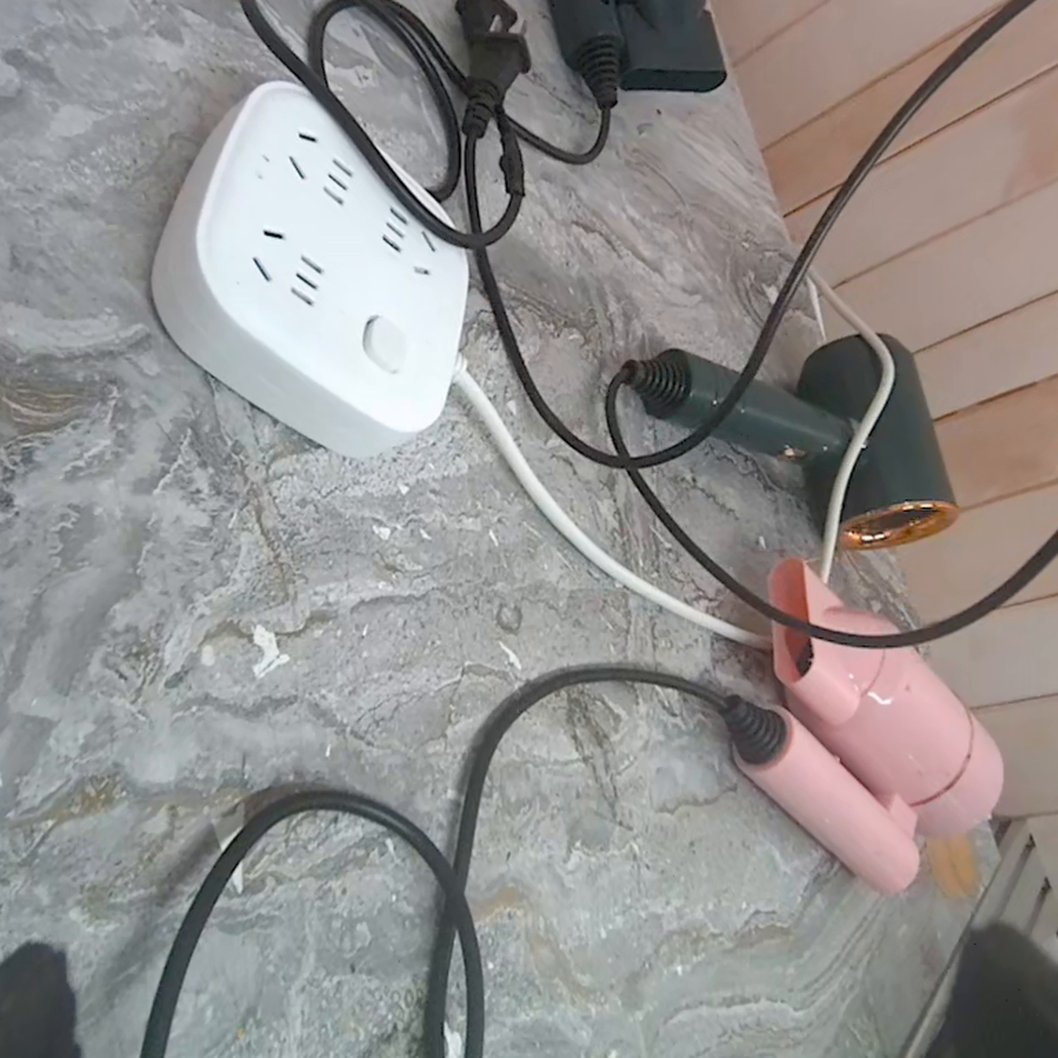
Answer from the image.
> A crop window starts centred on the image; to bring it closer to the white square power strip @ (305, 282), should it slide right or left?
left
> Gust hitting the white square power strip on its outward-facing side: would it move right or left in the photo?
right
